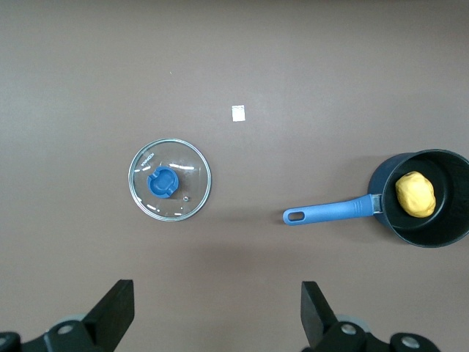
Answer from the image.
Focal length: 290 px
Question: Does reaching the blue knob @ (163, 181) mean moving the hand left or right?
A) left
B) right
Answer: A)

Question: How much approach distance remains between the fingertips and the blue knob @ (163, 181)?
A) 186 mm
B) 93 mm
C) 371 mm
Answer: C)

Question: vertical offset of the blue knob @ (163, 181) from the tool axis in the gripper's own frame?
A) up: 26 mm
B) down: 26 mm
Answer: A)

